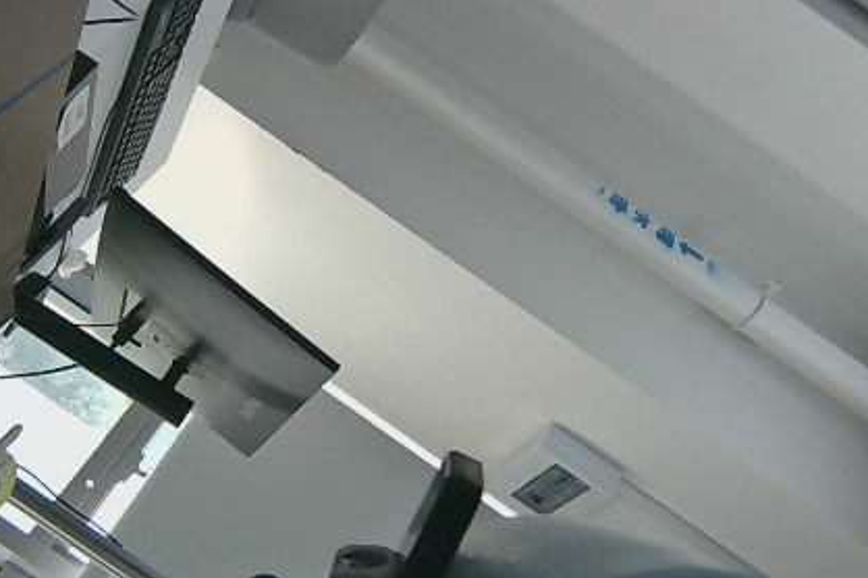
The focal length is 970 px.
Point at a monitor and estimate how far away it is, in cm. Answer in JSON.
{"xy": [194, 331], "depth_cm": 117.9}
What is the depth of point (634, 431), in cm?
254.6
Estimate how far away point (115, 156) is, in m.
1.427
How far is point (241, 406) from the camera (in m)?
1.297
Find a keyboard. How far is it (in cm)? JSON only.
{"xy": [171, 13], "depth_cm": 125.6}
